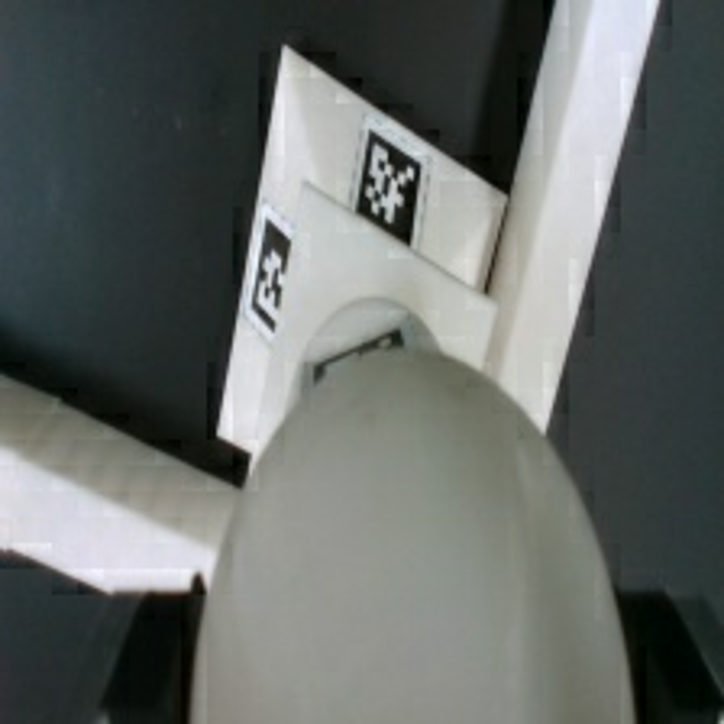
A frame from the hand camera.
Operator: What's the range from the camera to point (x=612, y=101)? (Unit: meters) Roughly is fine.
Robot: 0.16 meters.
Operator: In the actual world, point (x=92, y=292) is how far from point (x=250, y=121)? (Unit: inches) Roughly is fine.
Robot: 3 inches.
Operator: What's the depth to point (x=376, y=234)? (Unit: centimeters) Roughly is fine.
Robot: 14 centimeters.
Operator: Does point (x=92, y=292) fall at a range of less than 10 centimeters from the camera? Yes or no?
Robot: No.
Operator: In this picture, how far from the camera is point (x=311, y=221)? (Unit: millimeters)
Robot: 142 millimeters.
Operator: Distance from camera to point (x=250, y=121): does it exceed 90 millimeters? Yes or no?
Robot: Yes.
